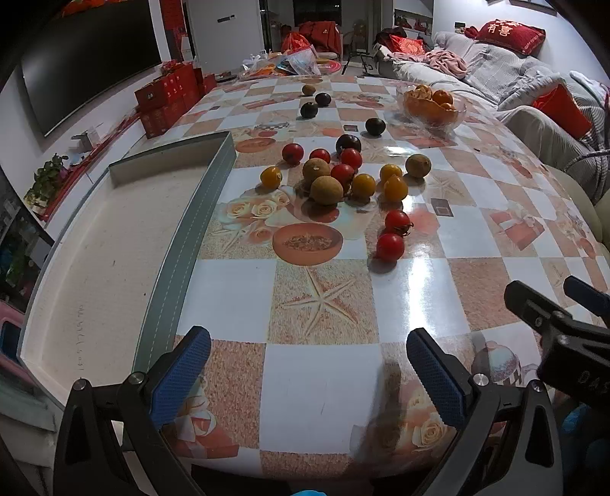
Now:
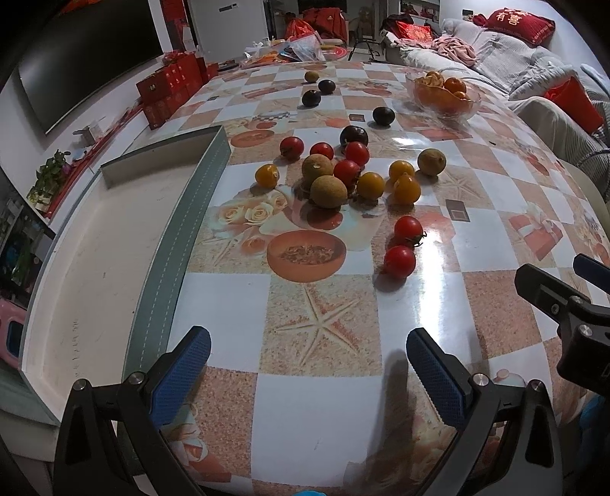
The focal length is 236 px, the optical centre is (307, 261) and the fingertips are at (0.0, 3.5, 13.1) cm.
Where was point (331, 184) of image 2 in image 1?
[329, 183]
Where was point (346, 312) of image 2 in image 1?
[344, 290]
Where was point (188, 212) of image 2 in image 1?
[200, 207]
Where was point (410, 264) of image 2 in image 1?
[400, 251]
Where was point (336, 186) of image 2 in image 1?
[333, 184]
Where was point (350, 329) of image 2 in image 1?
[349, 304]
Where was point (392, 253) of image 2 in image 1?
[383, 242]
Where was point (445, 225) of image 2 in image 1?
[430, 219]
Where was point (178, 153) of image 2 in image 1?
[185, 156]
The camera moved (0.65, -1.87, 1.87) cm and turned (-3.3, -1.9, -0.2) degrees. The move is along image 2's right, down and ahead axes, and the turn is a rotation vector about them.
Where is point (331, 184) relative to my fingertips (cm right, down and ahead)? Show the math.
Same point in image 1: (329, 183)
Lens distortion: small
With the camera's turn undone = (329, 183) rotated by (3.3, 1.9, 0.2) degrees = (338, 167)
Shift in y = 167 - 184 = -17 px
Pixels from centre = 167 - 261 = -94 px
Depth = (focal length · move down - pixels from centre · move ahead) / shift = (236 · (-1.87) - (-94) · 1.87) / (-17) = (-441.32 - (-175.78)) / (-17) = -265.54 / (-17) = 15.6 cm
Right of the camera ≈ 1.7 cm
Down from the camera ≈ -5.3 cm
From the fingertips = (right, down, depth) - fingertips = (1.7, -5.3, 15.6) - (0.0, 3.5, 13.1) = (1.7, -8.8, 2.5) cm
Between the fingers? no
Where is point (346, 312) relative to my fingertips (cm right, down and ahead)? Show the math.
Same point in image 1: (344, 290)
Lens distortion: small
With the camera's turn undone = (344, 290) rotated by (3.3, 1.9, 0.2) degrees = (352, 277)
Shift in y = 277 - 312 = -35 px
Pixels from centre = 277 - 261 = 16 px
Depth = (focal length · move down - pixels from centre · move ahead) / shift = (236 · (-1.87) - 16 · 1.87) / (-35) = (-441.32 - 29.92) / (-35) = -471.24 / (-35) = 13.5 cm
Right of the camera = (x - centre x) · depth / focal length = (346 - 307) · 13.5 / 236 = 2.2 cm
Down from the camera = (y - centre y) · depth / focal length = (312 - 261) · 13.5 / 236 = 2.9 cm
From the fingertips = (right, down, depth) - fingertips = (2.2, 2.9, 13.5) - (0.0, 3.5, 13.1) = (2.2, -0.6, 0.4) cm
Between the fingers? maybe
